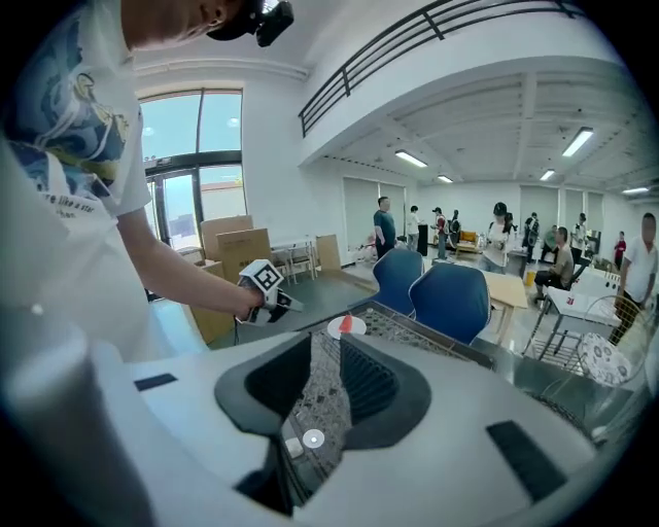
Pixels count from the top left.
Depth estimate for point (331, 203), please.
roughly 12.7 feet
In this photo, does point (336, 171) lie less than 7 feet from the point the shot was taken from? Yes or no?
no
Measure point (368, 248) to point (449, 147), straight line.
roughly 10.9 feet
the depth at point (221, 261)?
roughly 4.9 feet
